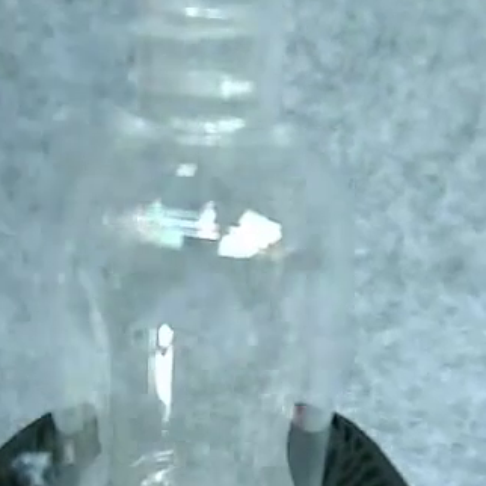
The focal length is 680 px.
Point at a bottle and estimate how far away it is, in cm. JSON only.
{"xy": [207, 221], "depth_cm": 12.7}
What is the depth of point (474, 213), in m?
0.132
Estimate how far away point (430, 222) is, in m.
0.133
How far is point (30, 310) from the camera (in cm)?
14.5
